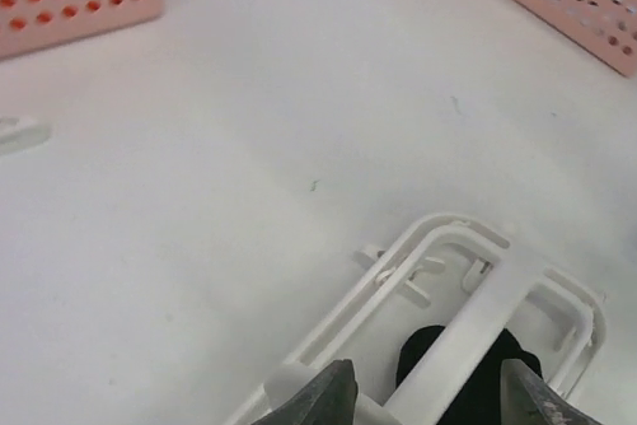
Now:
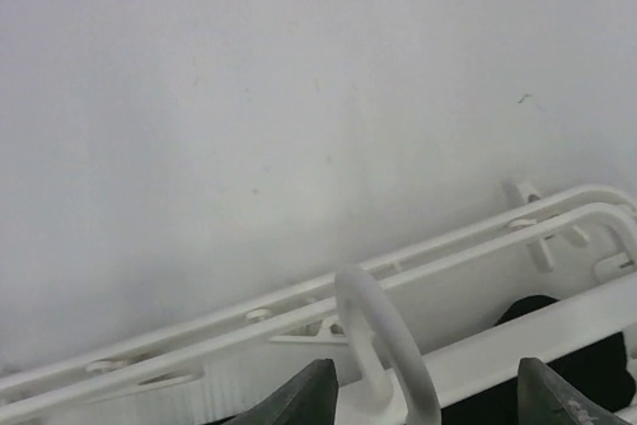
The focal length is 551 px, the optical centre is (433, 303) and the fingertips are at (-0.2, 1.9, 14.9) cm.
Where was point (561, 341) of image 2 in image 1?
[468, 354]
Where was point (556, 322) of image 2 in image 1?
[455, 343]
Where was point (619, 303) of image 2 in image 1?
[494, 302]
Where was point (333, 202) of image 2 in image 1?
[193, 351]
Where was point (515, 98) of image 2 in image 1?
[308, 188]
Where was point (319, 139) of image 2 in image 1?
[156, 301]
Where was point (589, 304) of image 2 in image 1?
[472, 315]
